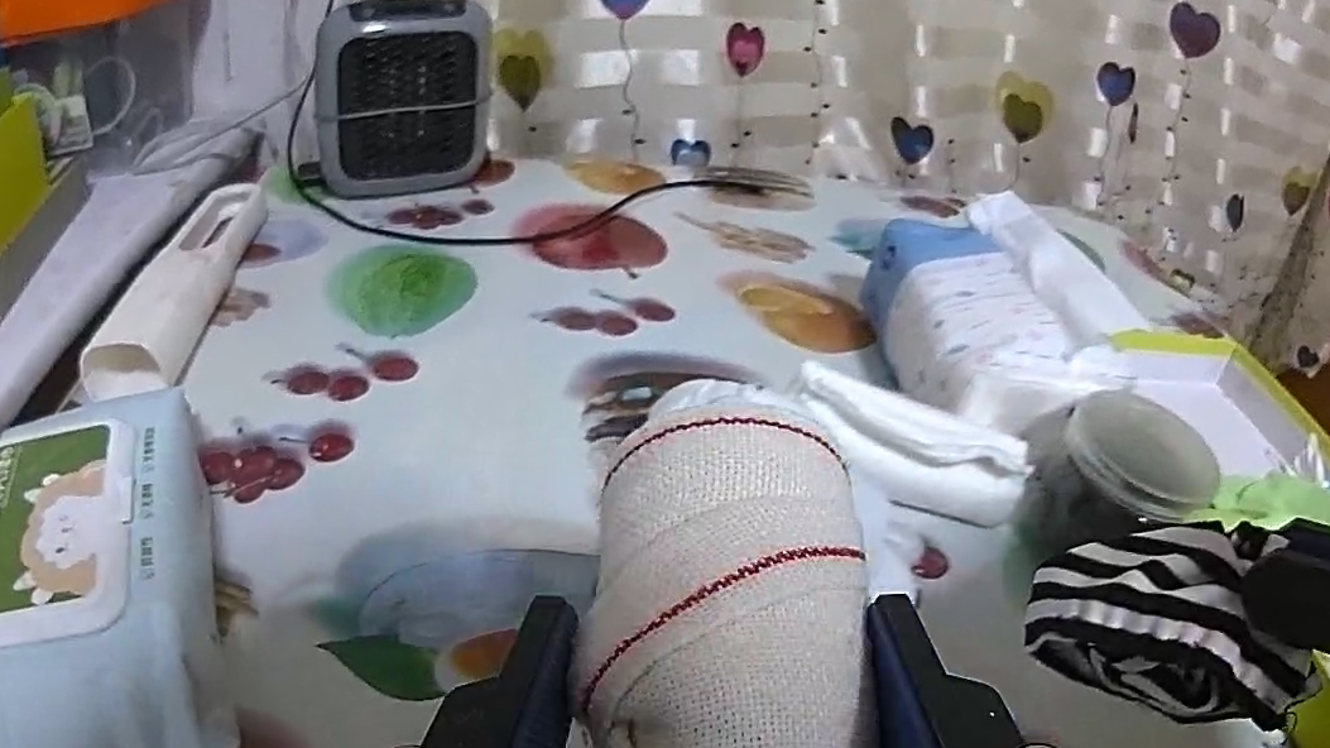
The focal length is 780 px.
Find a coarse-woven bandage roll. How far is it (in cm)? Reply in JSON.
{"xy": [720, 675], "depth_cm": 9.5}
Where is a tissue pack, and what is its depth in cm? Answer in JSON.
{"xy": [89, 704], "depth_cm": 13.4}
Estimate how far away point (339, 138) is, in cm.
43.9
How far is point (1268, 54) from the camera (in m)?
0.69
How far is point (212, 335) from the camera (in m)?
0.34
